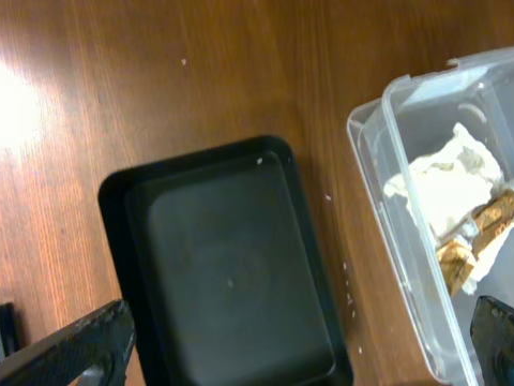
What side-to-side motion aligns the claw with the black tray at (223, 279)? 8.7 centimetres left.
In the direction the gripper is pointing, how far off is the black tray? 21.6 centimetres.
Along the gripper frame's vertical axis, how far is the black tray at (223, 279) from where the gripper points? 16.8 centimetres down.
